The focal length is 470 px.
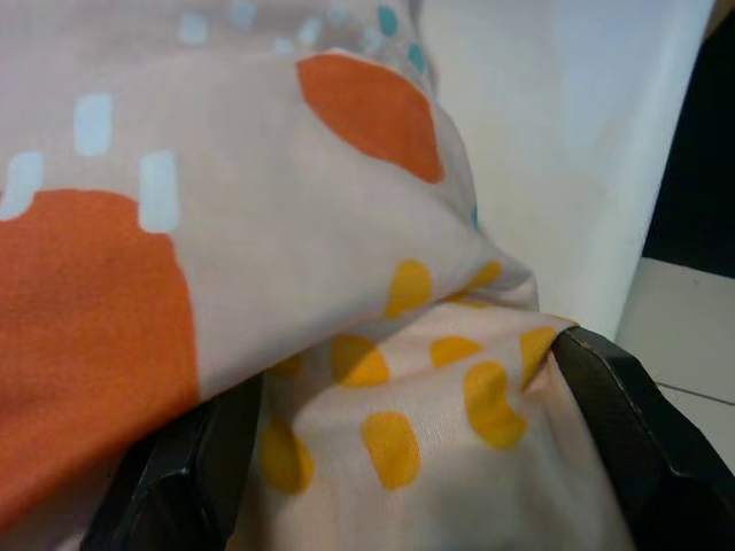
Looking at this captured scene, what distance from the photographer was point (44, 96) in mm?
87

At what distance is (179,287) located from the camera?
71mm

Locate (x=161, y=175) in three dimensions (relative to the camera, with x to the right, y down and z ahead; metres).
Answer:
(-0.035, -0.016, 0.078)

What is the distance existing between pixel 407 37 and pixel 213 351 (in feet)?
0.427

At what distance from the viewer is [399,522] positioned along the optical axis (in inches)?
3.29

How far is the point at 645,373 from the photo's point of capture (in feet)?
0.283

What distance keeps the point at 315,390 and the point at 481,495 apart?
3.8 centimetres

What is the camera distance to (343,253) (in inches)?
3.35

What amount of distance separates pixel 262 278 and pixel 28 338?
0.112ft

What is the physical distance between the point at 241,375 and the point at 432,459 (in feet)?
0.131

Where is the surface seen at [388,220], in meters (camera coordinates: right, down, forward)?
(0.004, -0.010, 0.092)

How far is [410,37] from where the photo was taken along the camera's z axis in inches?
6.19

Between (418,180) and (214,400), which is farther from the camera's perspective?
(418,180)

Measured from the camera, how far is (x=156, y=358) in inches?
2.67

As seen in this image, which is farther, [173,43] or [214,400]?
[173,43]

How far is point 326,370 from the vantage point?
0.318 feet

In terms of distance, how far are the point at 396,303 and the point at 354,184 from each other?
2.5 centimetres

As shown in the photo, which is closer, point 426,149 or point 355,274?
point 355,274

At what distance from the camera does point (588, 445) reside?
0.294ft

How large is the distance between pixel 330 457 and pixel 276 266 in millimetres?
40

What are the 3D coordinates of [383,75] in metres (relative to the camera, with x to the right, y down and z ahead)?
(0.004, -0.048, 0.114)
